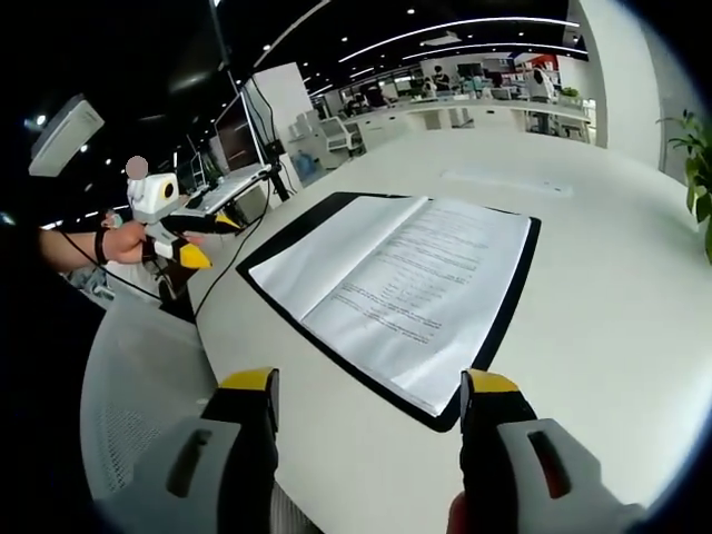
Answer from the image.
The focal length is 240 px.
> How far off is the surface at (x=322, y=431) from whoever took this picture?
Approximately 17.2 cm.
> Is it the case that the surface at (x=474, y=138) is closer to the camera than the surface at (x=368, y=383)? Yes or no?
No.
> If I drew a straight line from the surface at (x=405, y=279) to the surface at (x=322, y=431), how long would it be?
Approximately 18.4 cm.
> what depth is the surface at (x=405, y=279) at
Approximately 26.7 cm.
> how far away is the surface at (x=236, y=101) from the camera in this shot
Approximately 46.1 cm.
